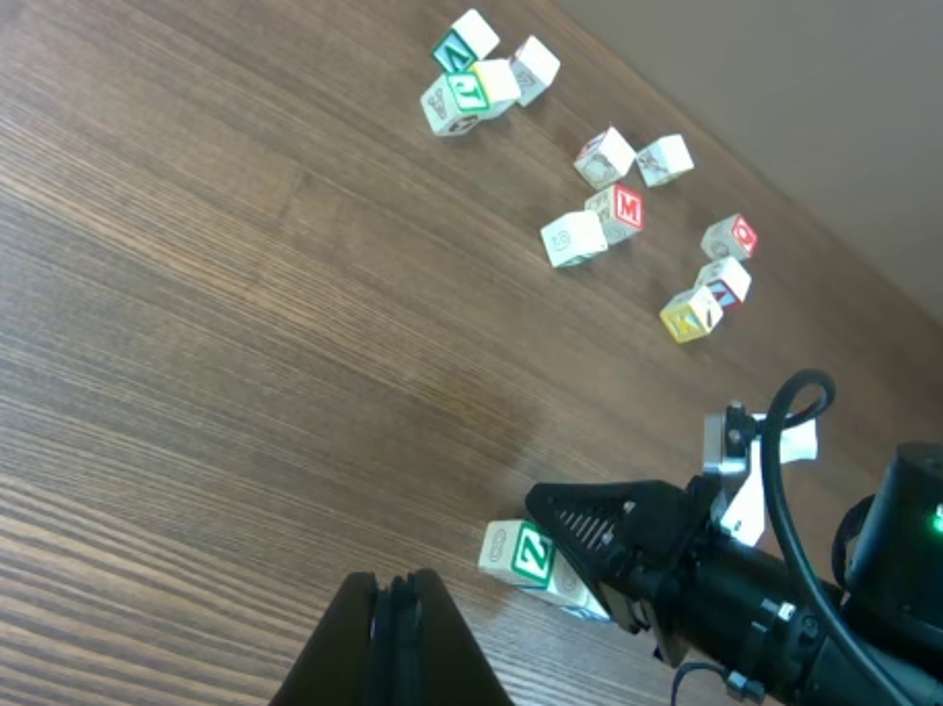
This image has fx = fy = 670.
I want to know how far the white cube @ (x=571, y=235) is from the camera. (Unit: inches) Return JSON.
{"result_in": 18}
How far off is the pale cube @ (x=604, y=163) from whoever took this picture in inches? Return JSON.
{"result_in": 20}
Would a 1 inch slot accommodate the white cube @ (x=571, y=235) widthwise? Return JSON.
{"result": false}
